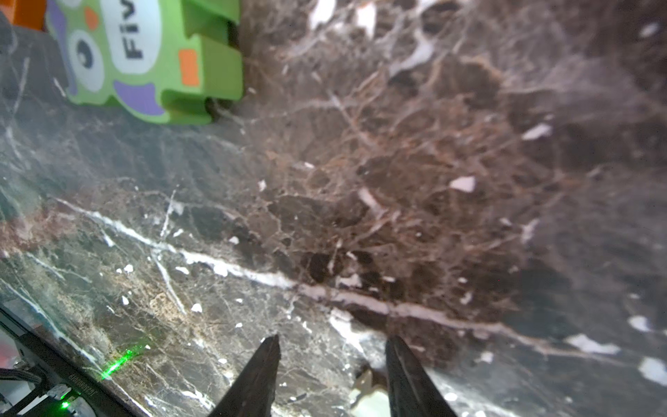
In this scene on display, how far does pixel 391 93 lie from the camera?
6.9 cm

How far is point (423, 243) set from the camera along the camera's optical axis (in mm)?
79

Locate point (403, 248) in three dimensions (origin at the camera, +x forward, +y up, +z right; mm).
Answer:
(82, -11, 25)

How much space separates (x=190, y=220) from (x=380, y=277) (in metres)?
0.09

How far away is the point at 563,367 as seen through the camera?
7.6 cm

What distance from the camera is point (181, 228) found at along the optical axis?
11.9 centimetres

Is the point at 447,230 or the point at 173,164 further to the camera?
the point at 173,164

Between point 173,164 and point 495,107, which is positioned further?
point 173,164

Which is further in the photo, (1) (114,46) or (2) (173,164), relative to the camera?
(2) (173,164)

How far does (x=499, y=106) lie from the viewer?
0.202 ft

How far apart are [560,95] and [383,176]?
4.6 centimetres

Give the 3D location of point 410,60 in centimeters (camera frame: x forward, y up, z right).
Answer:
(6.5, 4.1, 2.2)

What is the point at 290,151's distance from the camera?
3.37 inches

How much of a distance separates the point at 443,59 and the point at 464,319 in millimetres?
78

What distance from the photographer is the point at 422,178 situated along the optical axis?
7.3 cm

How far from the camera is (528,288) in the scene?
7.2 centimetres

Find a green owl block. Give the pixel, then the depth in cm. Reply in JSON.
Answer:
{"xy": [144, 60], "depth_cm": 7.3}
